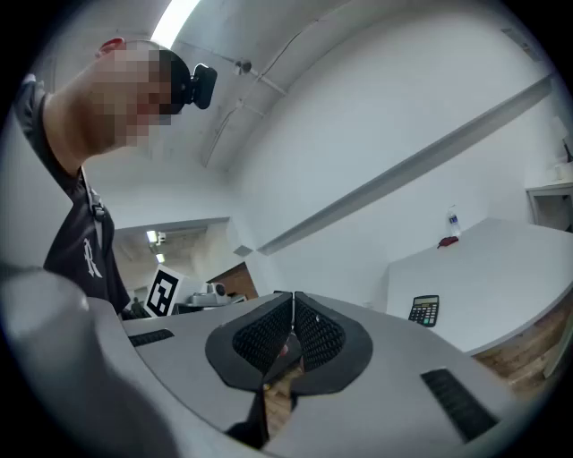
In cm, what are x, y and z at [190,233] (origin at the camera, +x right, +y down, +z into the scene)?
(-226.5, 16.3, 273.7)

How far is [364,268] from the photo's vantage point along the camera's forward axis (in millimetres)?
1008

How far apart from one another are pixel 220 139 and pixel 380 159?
1.767 m

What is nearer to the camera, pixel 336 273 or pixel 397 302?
pixel 397 302

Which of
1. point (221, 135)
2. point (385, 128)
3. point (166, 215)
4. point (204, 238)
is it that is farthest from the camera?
point (204, 238)

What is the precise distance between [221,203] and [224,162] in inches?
26.67

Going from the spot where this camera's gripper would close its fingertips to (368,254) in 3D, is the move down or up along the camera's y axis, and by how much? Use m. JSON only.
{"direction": "down", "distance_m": 0.169}

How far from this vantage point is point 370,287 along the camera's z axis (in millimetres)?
980

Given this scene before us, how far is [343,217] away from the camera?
1089 millimetres

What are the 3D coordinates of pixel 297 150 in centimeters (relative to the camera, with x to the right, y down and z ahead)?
(8.9, -70.8, 115.7)

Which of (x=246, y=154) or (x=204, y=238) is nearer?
(x=246, y=154)

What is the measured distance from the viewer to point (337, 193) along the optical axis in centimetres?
98.4

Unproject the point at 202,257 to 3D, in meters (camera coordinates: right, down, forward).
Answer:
(-2.224, 0.791, 3.148)

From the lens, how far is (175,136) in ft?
3.977

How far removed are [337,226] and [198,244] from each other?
3.616 metres

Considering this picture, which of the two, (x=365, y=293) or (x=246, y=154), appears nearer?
(x=365, y=293)

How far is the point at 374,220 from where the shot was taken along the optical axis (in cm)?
93.5

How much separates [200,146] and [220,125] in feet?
1.588

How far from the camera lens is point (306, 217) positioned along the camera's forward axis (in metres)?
1.179

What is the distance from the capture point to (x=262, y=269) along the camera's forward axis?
63.21 inches

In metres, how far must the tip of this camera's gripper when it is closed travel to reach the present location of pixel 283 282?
1.623

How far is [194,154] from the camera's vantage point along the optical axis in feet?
5.260

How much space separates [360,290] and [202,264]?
12.133 feet

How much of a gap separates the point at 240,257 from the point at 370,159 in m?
2.070

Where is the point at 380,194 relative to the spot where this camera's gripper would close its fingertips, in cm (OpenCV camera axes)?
(69.5, -29.6, 78.0)

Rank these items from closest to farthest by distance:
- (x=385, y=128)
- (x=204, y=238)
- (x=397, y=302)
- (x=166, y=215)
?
(x=397, y=302)
(x=385, y=128)
(x=166, y=215)
(x=204, y=238)

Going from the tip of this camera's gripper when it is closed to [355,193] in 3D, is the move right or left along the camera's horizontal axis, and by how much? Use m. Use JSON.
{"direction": "right", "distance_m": 0.541}
